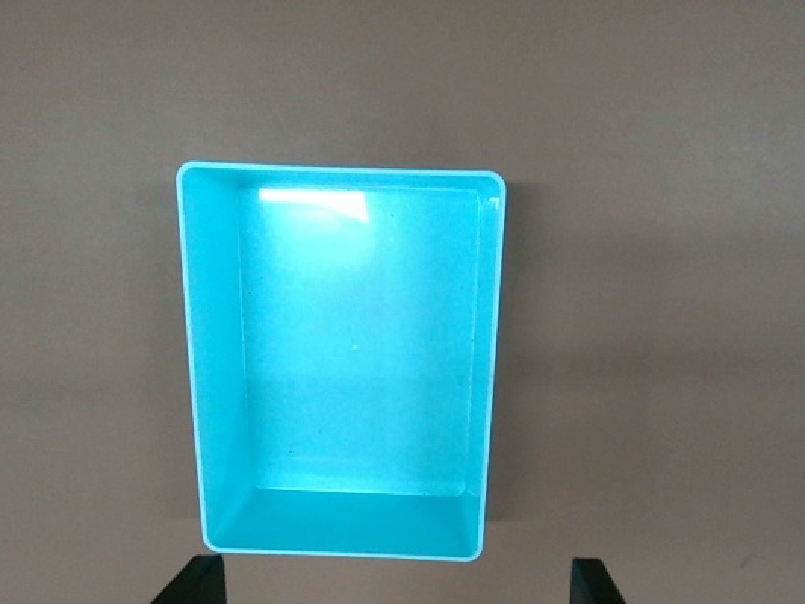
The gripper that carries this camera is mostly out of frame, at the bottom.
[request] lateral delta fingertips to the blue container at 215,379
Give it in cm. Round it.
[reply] 18 left
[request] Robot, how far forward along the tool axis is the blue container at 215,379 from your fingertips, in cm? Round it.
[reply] 34
